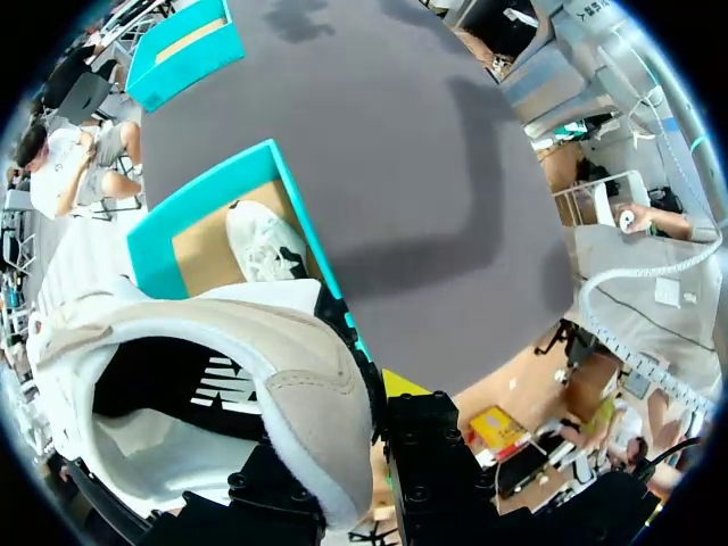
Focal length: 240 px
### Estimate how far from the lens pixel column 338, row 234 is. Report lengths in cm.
Depth: 43 cm.

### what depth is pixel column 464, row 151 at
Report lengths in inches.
I'd say 18 in.

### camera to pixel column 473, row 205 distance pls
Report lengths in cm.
It's roughly 47 cm from the lens.

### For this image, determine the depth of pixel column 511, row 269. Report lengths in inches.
That's 19 in.

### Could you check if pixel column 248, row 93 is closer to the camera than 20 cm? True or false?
False.

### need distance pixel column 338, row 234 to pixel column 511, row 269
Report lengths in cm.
Close to 40 cm.

